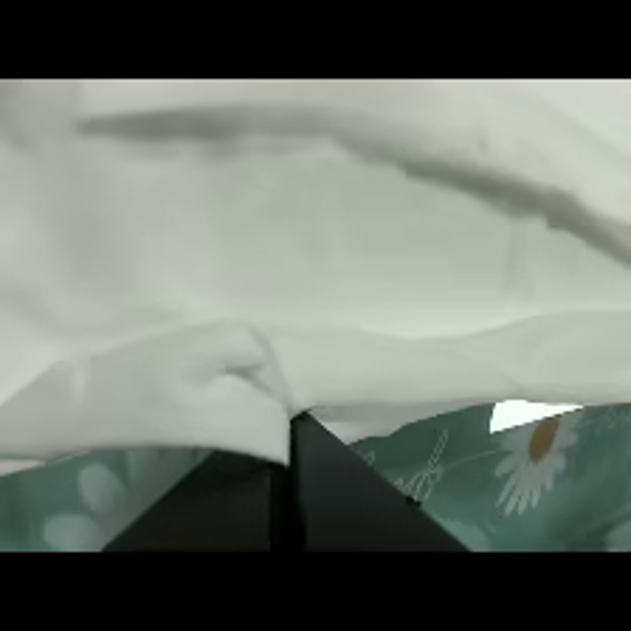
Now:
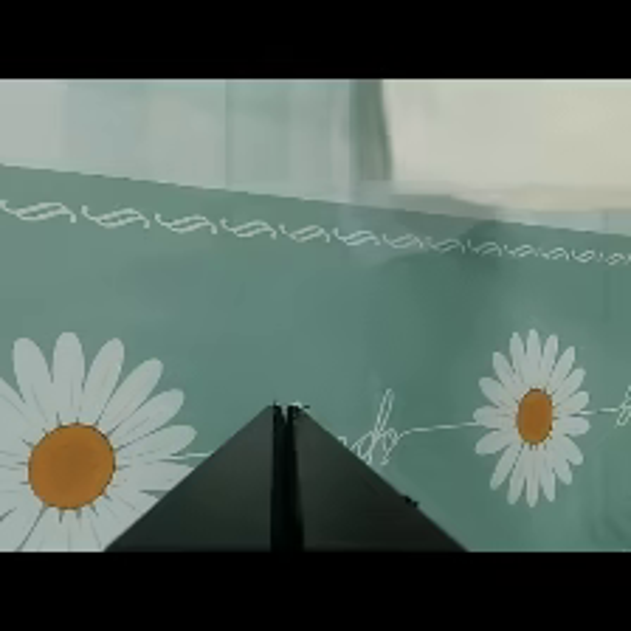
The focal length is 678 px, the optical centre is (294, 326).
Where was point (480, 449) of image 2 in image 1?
[498, 471]
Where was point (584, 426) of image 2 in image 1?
[573, 441]
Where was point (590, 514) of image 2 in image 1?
[555, 514]
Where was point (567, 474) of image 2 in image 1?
[550, 484]
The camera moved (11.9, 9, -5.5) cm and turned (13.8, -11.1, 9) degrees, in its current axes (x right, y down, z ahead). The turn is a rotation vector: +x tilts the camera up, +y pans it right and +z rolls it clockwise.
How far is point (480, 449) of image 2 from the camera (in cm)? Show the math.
In image 1: (498, 471)
Lens distortion: small
Without the rotation = (498, 471) rotated by (-13.8, 11.1, -9) degrees = (717, 624)
Shift in x = 717 − 480 = 237 px
Pixels from centre = 717 − 294 = 423 px
Depth = (focal length × move right − pixels from centre × move ahead) ÷ shift = (678 × 11.9 − 423 × (-5.5)) ÷ 237 = (8068.2 − (-2326.5)) ÷ 237 = 10394.7 ÷ 237 = 43.9 cm
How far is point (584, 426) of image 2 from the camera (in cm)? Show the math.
In image 1: (573, 441)
Lens distortion: small
Without the rotation = (573, 441) rotated by (-13.8, 11.1, -9) degrees = (802, 577)
Shift in x = 802 − 584 = 218 px
Pixels from centre = 802 − 294 = 508 px
Depth = (focal length × move right − pixels from centre × move ahead) ÷ shift = (678 × 11.9 − 508 × (-5.5)) ÷ 218 = (8068.2 − (-2794)) ÷ 218 = 10862.2 ÷ 218 = 49.8 cm
